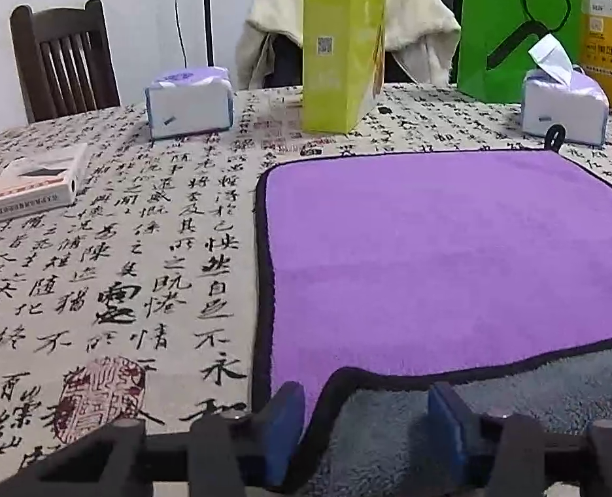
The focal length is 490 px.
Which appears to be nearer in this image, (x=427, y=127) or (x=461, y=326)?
(x=461, y=326)

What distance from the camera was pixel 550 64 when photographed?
1.574ft

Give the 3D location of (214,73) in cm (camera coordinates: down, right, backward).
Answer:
(-20.8, -11.3, -55.3)

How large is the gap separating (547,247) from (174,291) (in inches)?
8.61

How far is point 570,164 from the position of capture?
15.76 inches

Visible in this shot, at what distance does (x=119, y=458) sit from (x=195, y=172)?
37.2 centimetres

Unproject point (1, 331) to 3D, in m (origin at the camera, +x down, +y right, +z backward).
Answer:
(0.043, -0.173, -0.233)

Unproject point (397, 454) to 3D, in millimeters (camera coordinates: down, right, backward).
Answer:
(60, 25, -131)

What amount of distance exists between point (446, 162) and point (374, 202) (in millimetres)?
110

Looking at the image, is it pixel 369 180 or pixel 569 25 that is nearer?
pixel 369 180

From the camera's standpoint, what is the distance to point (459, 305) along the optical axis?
0.748 feet

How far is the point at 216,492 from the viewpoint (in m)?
0.070

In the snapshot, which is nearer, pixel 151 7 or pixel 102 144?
pixel 102 144

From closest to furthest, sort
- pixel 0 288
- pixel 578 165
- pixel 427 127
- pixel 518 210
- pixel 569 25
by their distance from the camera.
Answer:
pixel 0 288 < pixel 518 210 < pixel 578 165 < pixel 427 127 < pixel 569 25

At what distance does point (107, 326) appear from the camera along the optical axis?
0.765ft

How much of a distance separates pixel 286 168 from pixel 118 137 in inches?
11.51

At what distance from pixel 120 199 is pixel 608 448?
0.388 metres

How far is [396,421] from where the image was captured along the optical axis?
139 mm

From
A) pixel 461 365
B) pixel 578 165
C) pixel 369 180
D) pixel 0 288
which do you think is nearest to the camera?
pixel 461 365

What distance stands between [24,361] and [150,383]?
0.077 m

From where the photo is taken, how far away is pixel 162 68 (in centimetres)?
169.7

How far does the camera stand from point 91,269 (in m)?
0.287

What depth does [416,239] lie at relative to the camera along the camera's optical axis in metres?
0.288
